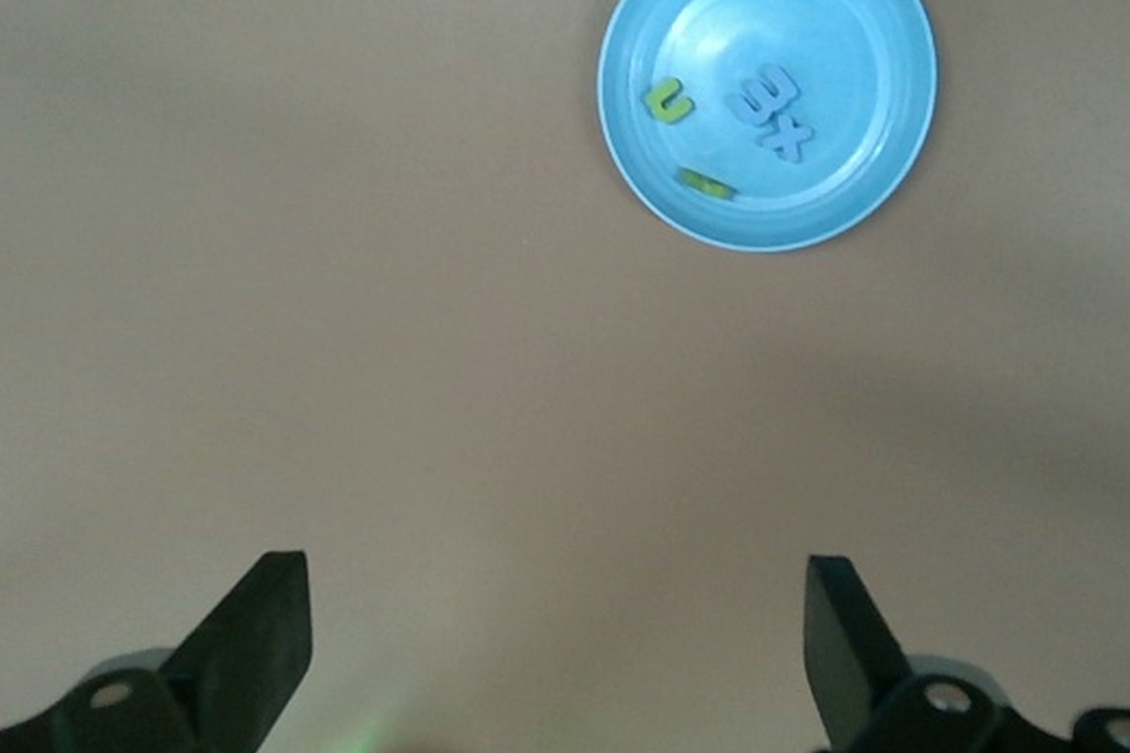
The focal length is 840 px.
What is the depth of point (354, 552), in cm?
66.4
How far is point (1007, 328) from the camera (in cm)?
53.4
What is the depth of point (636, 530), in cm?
61.4
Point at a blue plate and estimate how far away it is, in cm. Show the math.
Pixel: (768, 59)
Edge pixels: (599, 81), (935, 81)
Apparent size = 935 - 599 = 336 px
Real size ~ 19.8 cm
Distance = focal length * real size / apparent size = 840 * 19.8 / 336 = 49.5 cm
